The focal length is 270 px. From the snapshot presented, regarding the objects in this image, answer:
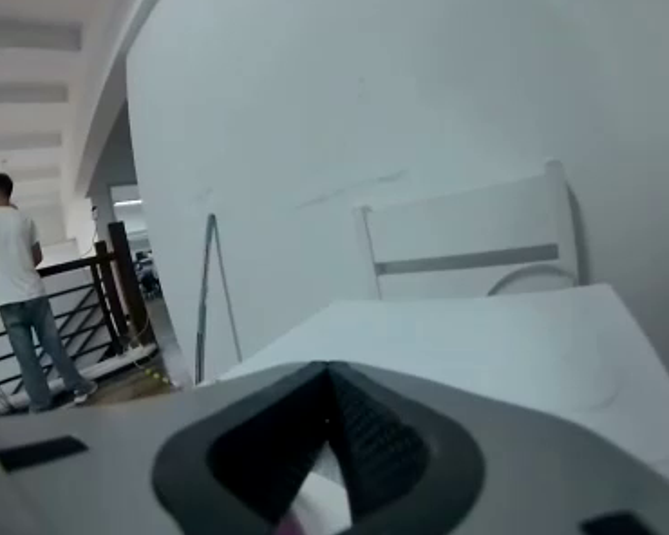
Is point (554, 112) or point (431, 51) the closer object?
point (554, 112)

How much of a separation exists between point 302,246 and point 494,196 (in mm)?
425

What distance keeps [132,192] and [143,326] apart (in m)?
3.12

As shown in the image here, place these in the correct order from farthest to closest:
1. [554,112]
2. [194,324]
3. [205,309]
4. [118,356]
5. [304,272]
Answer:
[118,356] → [194,324] → [205,309] → [304,272] → [554,112]

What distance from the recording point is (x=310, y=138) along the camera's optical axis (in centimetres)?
54.9

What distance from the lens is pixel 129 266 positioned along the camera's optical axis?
6.856 ft

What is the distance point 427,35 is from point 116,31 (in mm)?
1961

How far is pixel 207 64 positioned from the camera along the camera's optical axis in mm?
687

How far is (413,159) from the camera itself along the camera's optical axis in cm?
43.9

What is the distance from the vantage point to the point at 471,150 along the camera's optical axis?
381 millimetres

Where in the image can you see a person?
[15,284]

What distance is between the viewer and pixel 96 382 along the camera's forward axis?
1.71 m

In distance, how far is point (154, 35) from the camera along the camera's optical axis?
34.07 inches

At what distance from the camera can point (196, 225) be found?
3.040 ft

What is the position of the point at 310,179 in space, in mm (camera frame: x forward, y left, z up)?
(579, 54, 193)

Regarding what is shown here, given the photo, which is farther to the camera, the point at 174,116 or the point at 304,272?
the point at 174,116

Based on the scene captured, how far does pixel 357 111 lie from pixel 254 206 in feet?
1.26

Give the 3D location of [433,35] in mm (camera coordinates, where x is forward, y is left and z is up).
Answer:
(346, -171, 386)
